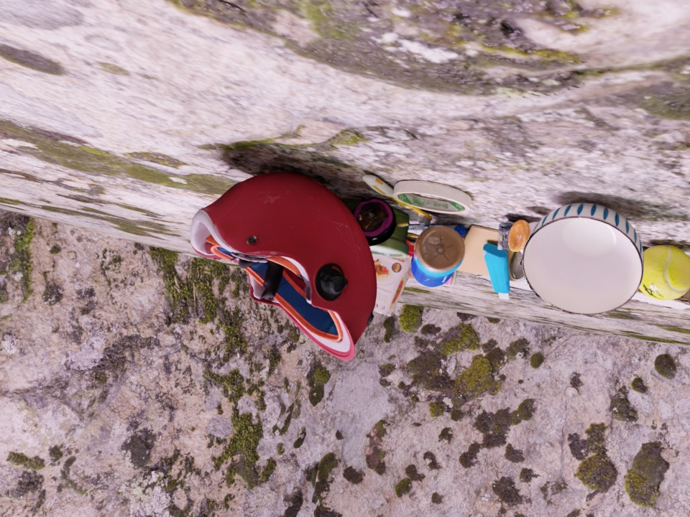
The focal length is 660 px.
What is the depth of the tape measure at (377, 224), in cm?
81.7
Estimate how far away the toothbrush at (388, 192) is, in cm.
77.2
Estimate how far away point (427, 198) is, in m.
0.71
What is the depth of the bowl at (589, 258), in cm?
66.1
